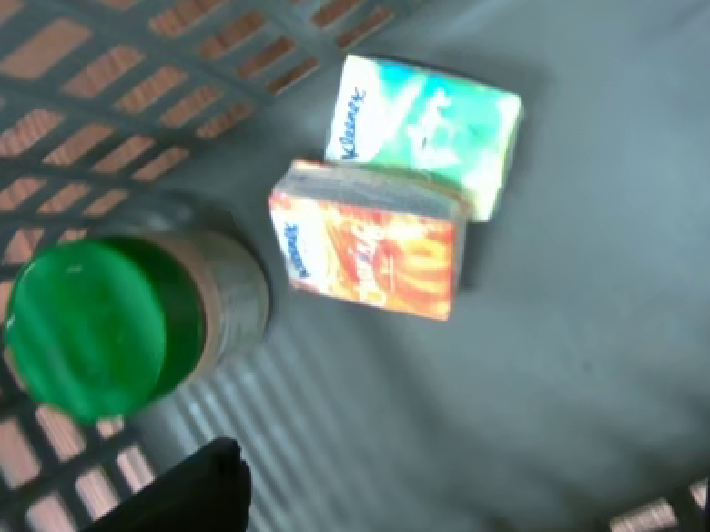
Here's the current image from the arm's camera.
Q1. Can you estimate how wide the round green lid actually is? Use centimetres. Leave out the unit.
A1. 7.0

